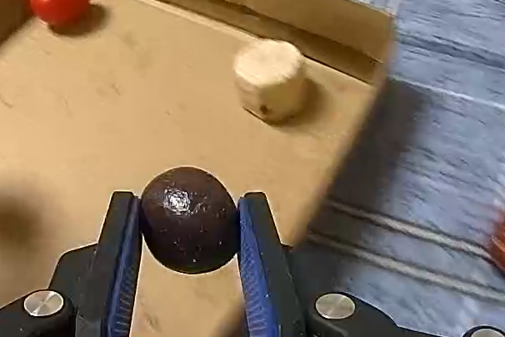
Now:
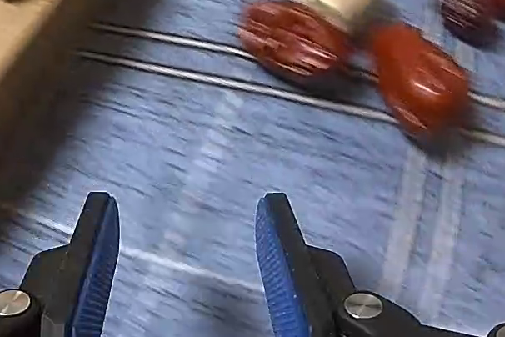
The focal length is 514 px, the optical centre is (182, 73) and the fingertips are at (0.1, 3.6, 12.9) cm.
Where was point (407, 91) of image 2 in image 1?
out of view
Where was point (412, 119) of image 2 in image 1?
out of view
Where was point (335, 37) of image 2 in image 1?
out of view
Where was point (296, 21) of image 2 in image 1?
out of view
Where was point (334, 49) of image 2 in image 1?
out of view
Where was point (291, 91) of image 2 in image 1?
out of view
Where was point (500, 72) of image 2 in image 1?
out of view
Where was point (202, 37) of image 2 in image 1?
[440, 228]
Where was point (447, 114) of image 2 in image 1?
out of view
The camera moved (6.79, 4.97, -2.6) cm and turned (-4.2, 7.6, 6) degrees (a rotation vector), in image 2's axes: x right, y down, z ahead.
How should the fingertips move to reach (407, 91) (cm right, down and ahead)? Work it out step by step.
Match in image 1: out of view, so can't triangulate
Estimated depth: about 15.4 cm
Right of the camera: about 7.2 cm
Down from the camera: about 0.6 cm
From the fingertips = (right, down, depth) - fingertips = (7.2, 0.6, 15.4) - (0.1, 3.6, 12.9) = (7.1, -3.0, 2.5) cm
Between the fingers? no
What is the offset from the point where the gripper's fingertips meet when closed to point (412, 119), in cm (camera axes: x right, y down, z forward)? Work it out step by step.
Match in image 1: out of view, so can't triangulate
Estimated depth: about 15.3 cm
Right of the camera: about 7.4 cm
Down from the camera: about 1.5 cm
From the fingertips = (right, down, depth) - fingertips = (7.4, 1.5, 15.3) - (0.1, 3.6, 12.9) = (7.3, -2.1, 2.4) cm
Between the fingers? no
